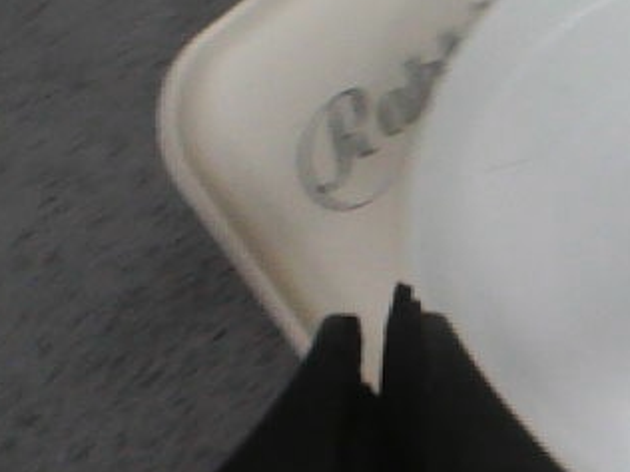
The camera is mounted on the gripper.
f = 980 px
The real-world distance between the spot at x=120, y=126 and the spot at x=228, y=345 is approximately 76 millimetres.
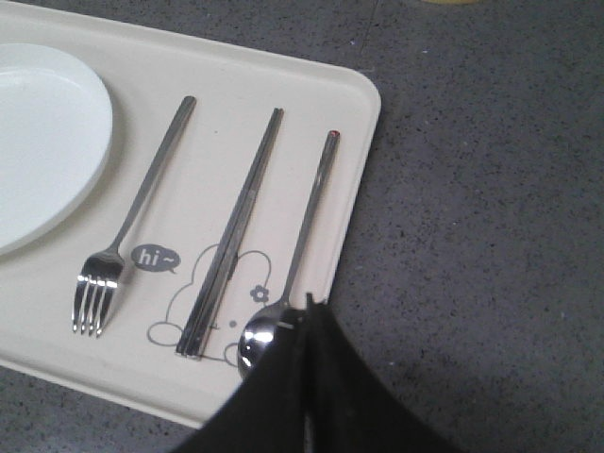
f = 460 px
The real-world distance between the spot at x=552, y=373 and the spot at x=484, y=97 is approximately 202 millimetres.
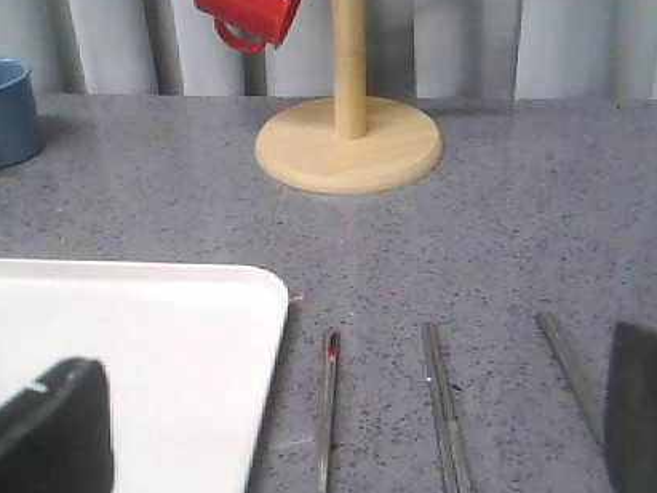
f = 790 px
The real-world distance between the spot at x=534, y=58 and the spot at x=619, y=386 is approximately 605 millimetres.
